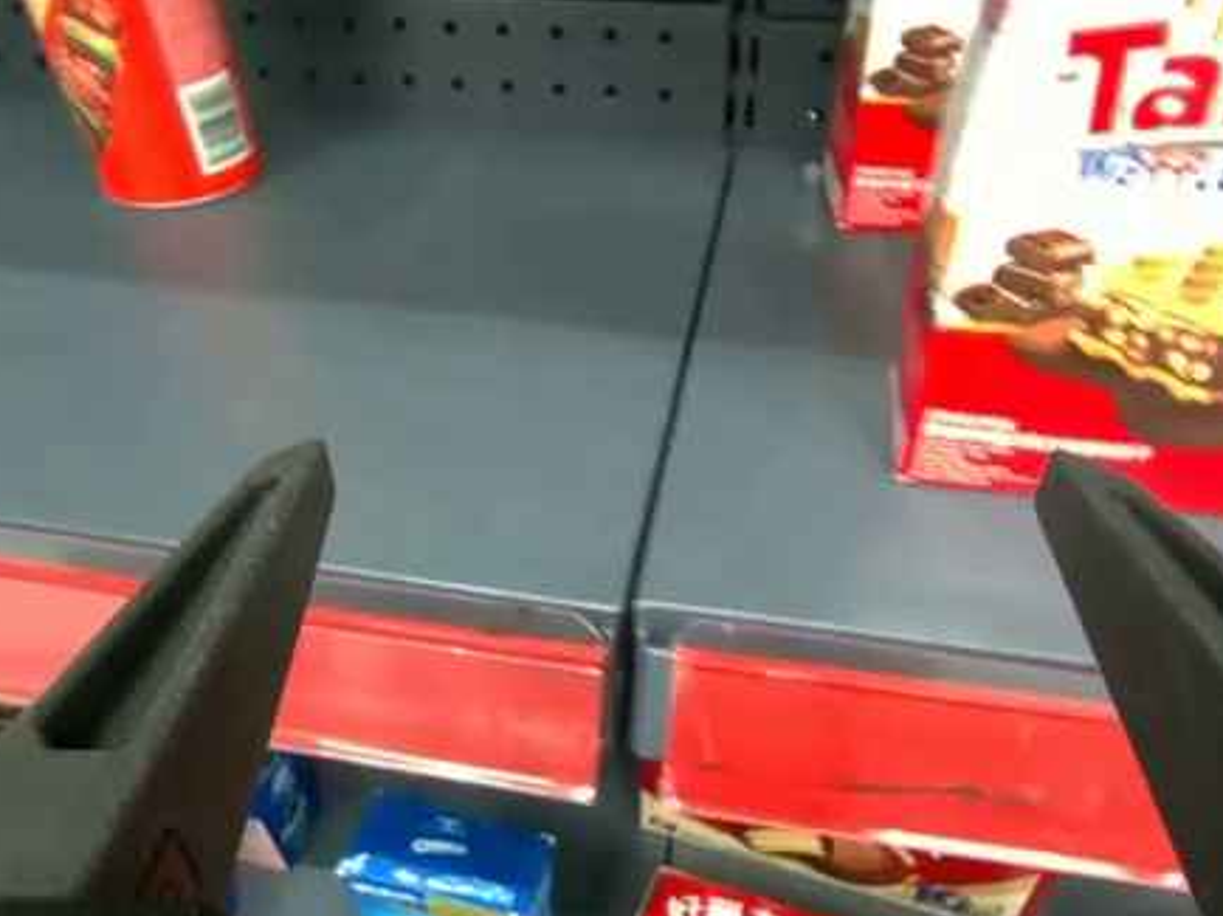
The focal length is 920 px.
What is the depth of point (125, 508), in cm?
24.3
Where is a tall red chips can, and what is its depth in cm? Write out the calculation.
Position in the image: (139, 46)
Opposite edges: (72, 111), (231, 62)
Apparent size = sqrt((231 - 72)^2 + (111 - 62)^2) = 166 px
Real size: about 6.2 cm
Distance = focal length * real size / apparent size = 920 * 6.2 / 166 = 34.4 cm
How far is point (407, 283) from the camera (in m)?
0.330
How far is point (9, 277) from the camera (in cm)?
32.9
